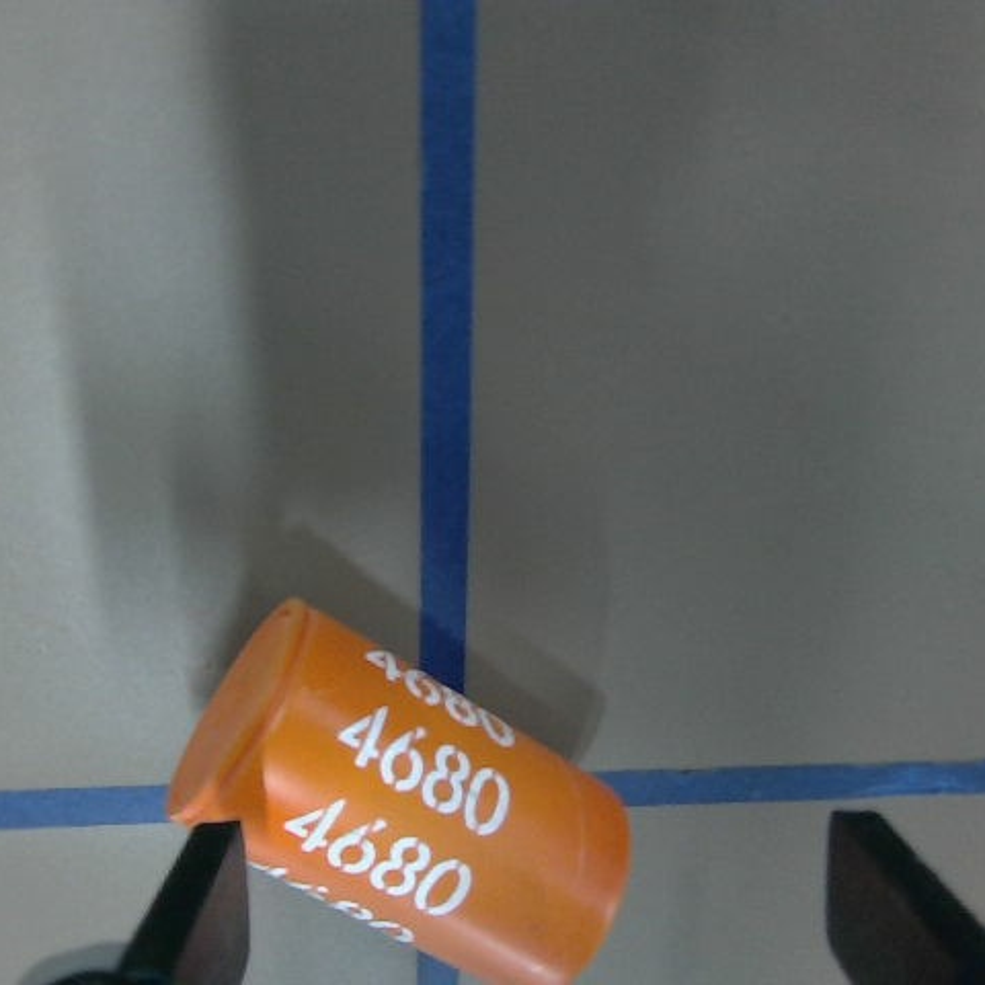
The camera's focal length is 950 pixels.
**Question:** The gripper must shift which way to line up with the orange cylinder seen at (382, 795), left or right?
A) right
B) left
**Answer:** B

